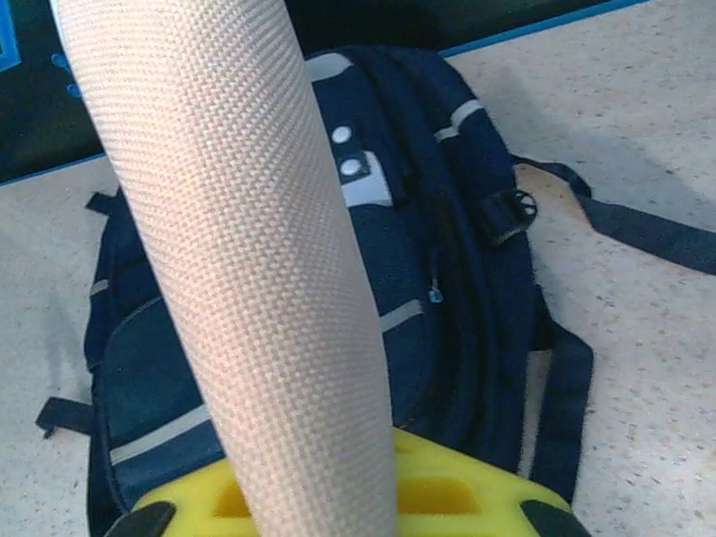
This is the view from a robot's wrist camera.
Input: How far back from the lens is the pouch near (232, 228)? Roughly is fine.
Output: 6 cm
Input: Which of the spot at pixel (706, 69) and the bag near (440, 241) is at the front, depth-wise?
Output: The bag near (440, 241)
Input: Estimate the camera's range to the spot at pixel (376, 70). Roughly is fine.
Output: 41 cm
